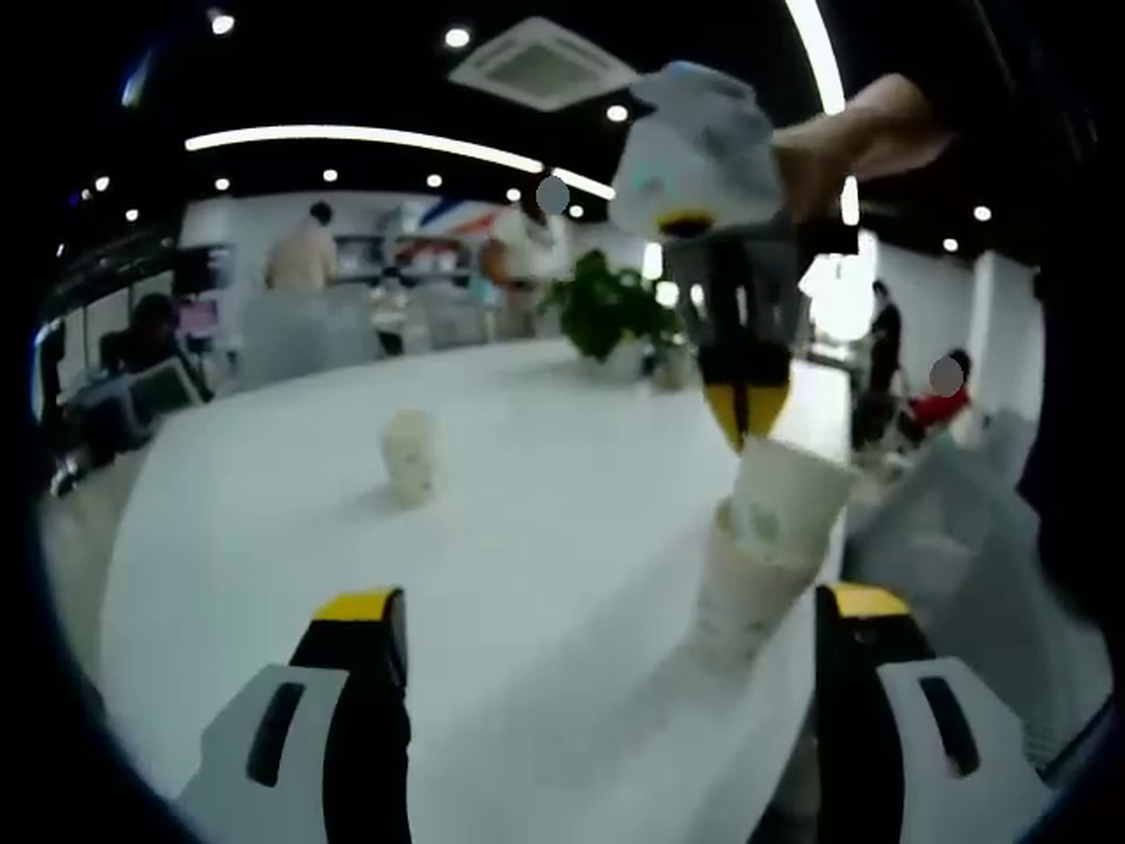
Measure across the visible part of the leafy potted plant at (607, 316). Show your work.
Real size ≈ 21.8 cm
Edges: (576, 346), (644, 283)
Size in the image = √((644 - 576)² + (346 - 283)²) = 93 px
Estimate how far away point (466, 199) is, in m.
4.690
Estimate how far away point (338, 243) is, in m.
3.436
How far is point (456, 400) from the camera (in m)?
0.687
